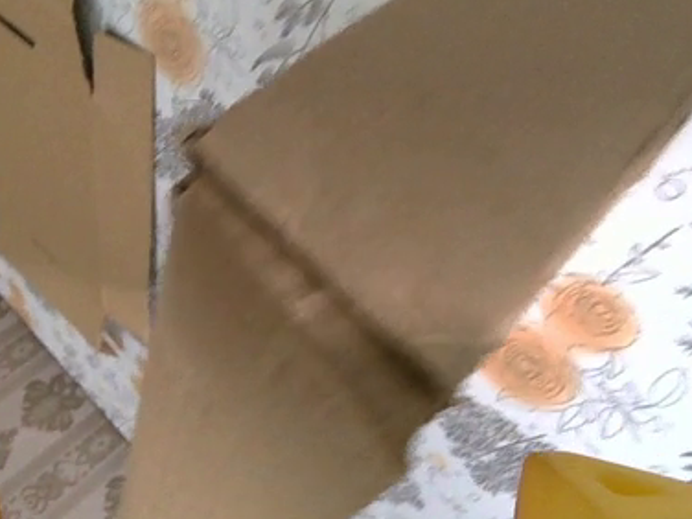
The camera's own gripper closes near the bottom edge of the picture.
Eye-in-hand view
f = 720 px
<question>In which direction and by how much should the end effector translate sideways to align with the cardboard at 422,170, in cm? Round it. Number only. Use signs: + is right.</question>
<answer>+2</answer>
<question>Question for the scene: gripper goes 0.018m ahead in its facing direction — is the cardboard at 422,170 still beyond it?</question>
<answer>no</answer>
